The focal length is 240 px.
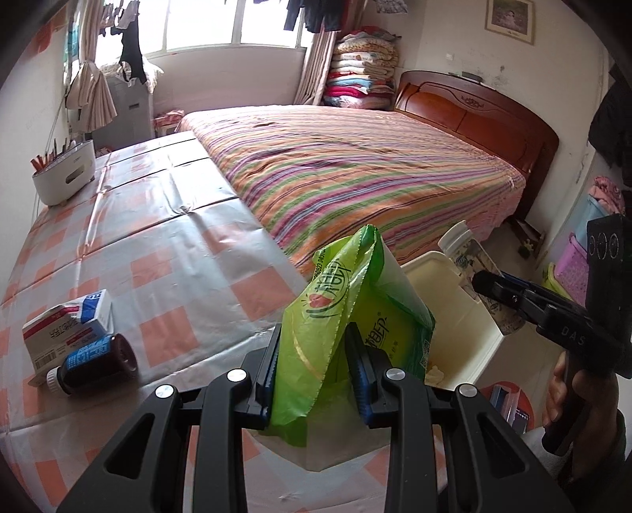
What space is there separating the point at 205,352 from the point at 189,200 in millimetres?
298

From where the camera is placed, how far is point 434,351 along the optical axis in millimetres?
384

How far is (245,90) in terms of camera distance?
2.087m

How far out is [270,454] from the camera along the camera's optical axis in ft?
0.469

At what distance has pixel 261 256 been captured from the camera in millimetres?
299

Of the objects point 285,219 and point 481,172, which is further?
point 481,172

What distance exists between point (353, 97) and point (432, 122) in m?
0.870

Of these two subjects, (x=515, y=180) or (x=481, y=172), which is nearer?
(x=481, y=172)

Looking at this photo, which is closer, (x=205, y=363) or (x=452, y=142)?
(x=205, y=363)

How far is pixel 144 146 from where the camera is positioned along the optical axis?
63.0cm

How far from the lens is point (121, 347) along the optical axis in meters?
0.153

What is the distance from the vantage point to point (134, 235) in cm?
30.0

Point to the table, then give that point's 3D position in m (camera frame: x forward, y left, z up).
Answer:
(166,252), at (0.284, 0.203, 0.021)

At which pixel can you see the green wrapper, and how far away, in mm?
[339,299], 102 mm

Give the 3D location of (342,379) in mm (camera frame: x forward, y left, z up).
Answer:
(91, -11, -45)

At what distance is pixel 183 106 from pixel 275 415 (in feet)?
9.211

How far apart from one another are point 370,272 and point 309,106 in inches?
65.95

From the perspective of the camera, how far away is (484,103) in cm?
134.4

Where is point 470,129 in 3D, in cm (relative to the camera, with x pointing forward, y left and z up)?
(153.3, -134.6, 120.8)
